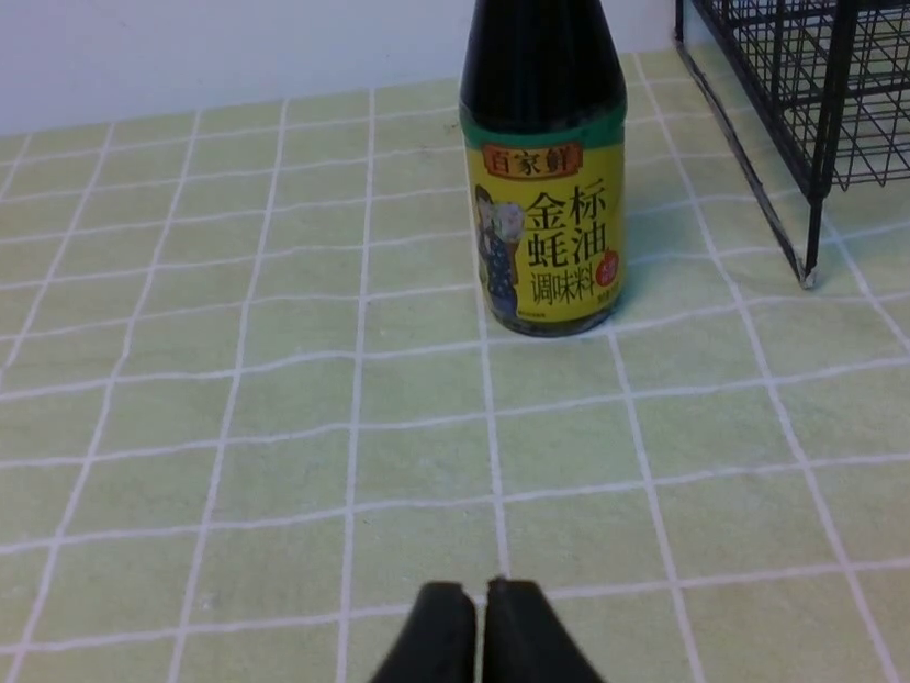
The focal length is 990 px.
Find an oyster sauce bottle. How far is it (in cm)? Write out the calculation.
Position in the image: (549, 219)
Edges: (468, 168), (624, 168)
Apparent span = 624 - 468 = 156 px
True span ≈ 5.3 cm
Distance = focal length × true span / apparent span = 990 × 5.3 / 156 = 33.6 cm
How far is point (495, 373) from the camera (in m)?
0.360
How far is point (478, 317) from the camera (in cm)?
38.6
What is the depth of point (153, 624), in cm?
29.5
